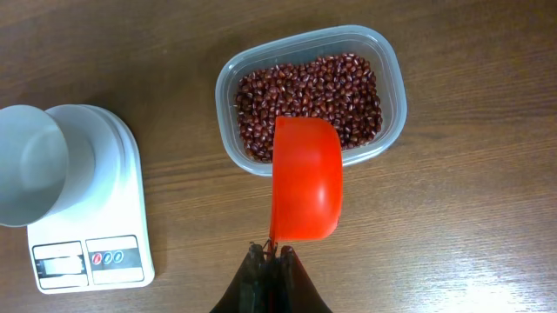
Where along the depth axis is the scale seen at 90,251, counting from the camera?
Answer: 32.9 cm
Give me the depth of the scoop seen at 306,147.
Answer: 9.8 cm
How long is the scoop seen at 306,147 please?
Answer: 4.5 cm
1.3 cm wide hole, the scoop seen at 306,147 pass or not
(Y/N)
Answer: N
